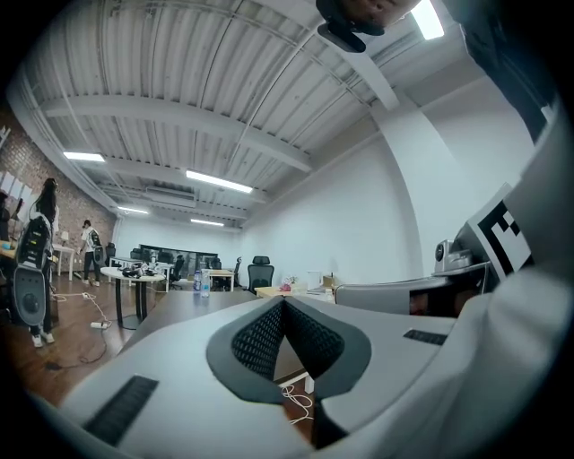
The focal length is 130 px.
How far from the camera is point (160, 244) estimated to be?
353.5cm

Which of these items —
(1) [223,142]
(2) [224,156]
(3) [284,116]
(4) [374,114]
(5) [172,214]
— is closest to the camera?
(4) [374,114]

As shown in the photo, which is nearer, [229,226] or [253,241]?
[253,241]

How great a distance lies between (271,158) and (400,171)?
218.0cm

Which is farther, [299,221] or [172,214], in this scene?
[172,214]

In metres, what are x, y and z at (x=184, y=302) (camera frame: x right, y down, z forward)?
(-0.715, 0.538, 0.757)

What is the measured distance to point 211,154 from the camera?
223.5 centimetres

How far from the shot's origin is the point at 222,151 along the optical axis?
2.208 metres

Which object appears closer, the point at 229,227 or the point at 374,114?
the point at 374,114

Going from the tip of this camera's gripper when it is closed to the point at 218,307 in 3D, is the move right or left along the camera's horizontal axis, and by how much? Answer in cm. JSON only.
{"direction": "left", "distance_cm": 46.5}

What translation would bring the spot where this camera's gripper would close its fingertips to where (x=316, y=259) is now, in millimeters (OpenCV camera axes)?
(508, 480, 2049)

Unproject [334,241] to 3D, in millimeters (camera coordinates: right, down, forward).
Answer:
(736, 215, 1942)

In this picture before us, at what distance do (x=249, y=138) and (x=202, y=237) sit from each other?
13.168 ft

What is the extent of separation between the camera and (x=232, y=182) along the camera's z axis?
7.252 feet

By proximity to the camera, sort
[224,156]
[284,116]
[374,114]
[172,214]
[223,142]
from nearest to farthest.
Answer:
1. [374,114]
2. [284,116]
3. [223,142]
4. [224,156]
5. [172,214]

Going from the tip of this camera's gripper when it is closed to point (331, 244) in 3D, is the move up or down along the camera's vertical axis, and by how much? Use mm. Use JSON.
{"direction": "down", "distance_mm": 206}

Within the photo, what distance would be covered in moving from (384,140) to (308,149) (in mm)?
1298

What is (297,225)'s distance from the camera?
2.690 metres

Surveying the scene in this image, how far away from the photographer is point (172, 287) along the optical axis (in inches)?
130.34

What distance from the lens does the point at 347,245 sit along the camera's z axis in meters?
1.749

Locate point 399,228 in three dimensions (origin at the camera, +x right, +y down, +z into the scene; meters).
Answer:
(1.265, 0.010, 1.228)

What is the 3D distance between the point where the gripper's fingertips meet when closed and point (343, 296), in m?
0.051

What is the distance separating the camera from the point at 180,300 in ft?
2.551

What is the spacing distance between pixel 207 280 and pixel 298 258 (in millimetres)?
1731

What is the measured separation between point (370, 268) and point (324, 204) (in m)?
1.226

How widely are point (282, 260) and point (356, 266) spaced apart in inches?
64.47

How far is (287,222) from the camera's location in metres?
2.964
